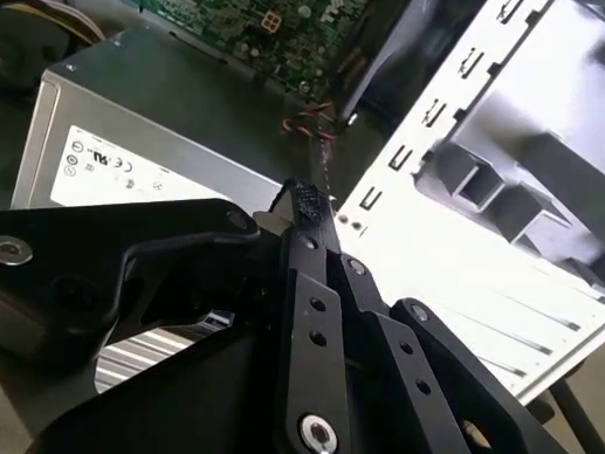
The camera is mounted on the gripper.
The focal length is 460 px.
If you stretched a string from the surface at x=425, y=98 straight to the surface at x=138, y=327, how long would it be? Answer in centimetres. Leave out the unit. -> 14.1
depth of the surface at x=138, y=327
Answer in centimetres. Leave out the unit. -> 9.3
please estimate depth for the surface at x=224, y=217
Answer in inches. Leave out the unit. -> 4.3
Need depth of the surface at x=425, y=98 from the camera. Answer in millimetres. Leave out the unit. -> 183
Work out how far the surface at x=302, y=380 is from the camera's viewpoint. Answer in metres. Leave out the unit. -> 0.070
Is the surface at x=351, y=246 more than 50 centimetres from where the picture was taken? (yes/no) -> No
